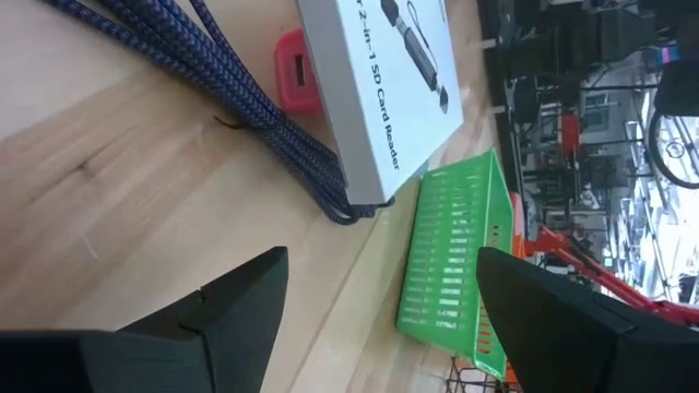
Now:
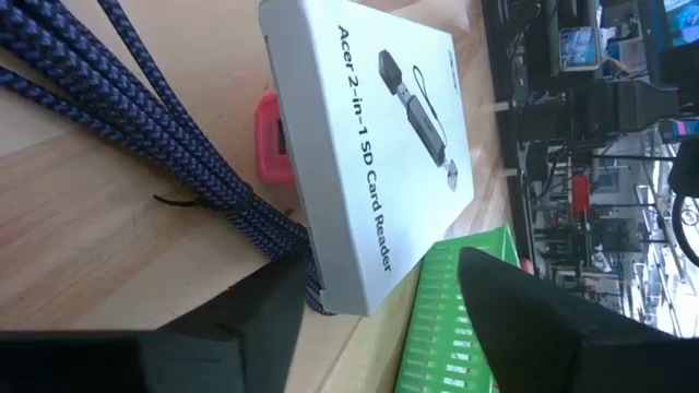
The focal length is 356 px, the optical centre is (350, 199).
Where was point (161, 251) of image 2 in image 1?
[218, 165]
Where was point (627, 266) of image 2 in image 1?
[614, 202]
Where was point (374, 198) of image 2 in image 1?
[383, 110]
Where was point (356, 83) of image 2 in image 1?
[365, 16]
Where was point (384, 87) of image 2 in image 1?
[386, 20]
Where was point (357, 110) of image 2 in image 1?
[367, 39]
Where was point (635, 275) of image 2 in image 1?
[621, 210]
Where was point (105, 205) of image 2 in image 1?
[176, 127]
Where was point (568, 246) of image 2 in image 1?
[558, 185]
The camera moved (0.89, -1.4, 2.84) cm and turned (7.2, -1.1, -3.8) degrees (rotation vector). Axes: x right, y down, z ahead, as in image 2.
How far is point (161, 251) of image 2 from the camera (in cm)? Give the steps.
Match in image 1: (218, 165)
Lens distortion: small
Corrected for the turn = (218, 165) rotated by (-7.2, 1.1, 3.8) degrees = (227, 202)
Parallax in x = 227 - 161 = 66 px
Pixels from centre = 227 - 350 = -123 px
Depth = (focal length * move right - pixels from centre * move ahead) / parallax = (356 * 0.89 - (-123) * 2.84) / 66 = (316.84 - (-349.32)) / 66 = 666.16 / 66 = 10.1 cm
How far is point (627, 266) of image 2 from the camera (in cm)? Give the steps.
Match in image 1: (614, 202)
Lens distortion: small
Corrected for the turn = (614, 202) rotated by (-7.2, 1.1, 3.8) degrees = (626, 266)
Parallax in x = 626 - 627 = -1 px, too small to triangulate
Depth ~ 358.5 cm
